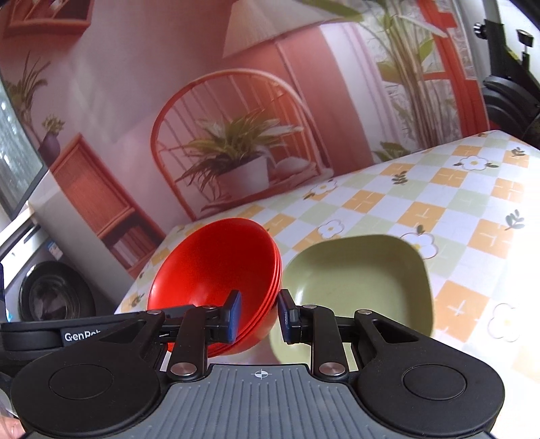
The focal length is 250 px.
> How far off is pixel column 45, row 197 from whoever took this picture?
The distance from the camera to pixel column 45, row 197 is 98.2 centimeters.
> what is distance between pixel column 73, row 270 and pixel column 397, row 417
Taking depth into account, pixel column 73, row 270 and pixel column 397, row 417 are 154.9 centimeters apart.
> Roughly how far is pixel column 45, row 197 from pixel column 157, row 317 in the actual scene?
Going straight from pixel column 45, row 197 to pixel column 157, row 317 covers 143.8 centimeters.
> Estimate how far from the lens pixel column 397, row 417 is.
The distance from the camera to pixel column 397, row 417 is 3.6 centimeters.
